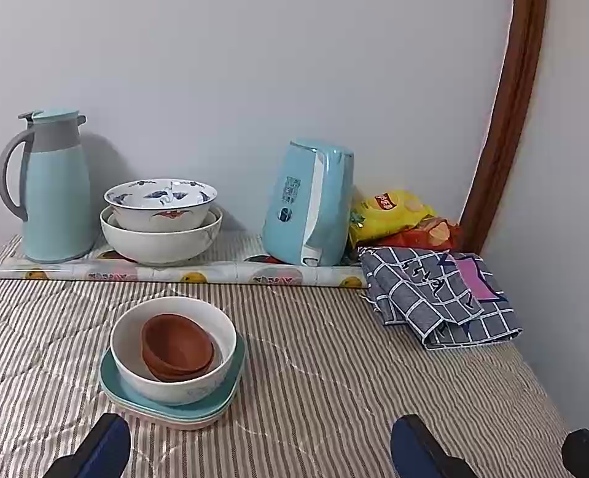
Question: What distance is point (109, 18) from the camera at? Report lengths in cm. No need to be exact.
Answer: Around 51cm.

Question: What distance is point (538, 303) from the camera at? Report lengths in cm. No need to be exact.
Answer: Around 65cm.

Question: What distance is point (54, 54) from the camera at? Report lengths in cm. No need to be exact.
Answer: Around 51cm.

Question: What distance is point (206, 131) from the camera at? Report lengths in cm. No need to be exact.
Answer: Around 65cm.

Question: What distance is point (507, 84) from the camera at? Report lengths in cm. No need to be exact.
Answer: Around 70cm.

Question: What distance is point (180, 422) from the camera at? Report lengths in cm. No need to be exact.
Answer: Around 30cm.

